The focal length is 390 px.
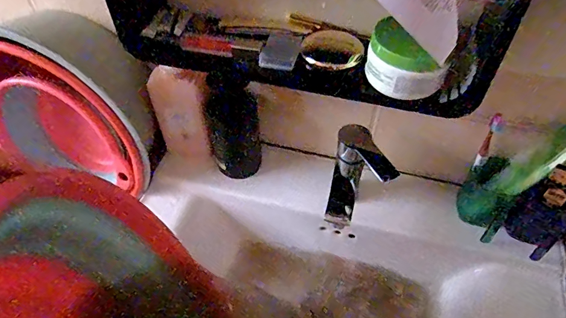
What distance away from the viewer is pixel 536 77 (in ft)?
1.824

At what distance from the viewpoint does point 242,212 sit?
0.722 m

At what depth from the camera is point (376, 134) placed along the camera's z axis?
665 millimetres

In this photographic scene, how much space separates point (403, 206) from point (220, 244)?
334mm

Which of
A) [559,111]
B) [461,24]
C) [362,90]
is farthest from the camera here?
[559,111]

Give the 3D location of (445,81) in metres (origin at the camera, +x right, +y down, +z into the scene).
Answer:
(0.182, -0.087, 0.442)

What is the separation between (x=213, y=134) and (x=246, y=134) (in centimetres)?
5.9

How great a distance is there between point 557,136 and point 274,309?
1.715 feet

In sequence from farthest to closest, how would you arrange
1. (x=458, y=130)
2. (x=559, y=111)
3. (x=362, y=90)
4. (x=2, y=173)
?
(x=458, y=130) → (x=559, y=111) → (x=362, y=90) → (x=2, y=173)

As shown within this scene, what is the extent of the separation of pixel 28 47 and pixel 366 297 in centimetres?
69.7

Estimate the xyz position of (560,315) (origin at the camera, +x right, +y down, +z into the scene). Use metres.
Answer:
(0.401, 0.226, 0.568)

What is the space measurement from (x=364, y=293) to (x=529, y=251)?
273 millimetres

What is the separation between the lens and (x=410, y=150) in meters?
0.663

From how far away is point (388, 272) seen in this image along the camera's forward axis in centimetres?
70.3

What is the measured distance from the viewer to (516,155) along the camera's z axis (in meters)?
0.593

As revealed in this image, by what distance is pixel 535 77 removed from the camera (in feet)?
1.826

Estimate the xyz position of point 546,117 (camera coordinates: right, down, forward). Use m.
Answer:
(0.375, -0.059, 0.560)

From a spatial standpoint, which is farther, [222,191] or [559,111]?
[222,191]

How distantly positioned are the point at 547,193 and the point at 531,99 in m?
0.139

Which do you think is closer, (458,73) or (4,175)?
(4,175)

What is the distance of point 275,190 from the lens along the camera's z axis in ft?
2.359

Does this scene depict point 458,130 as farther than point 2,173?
Yes

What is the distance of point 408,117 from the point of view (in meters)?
0.647
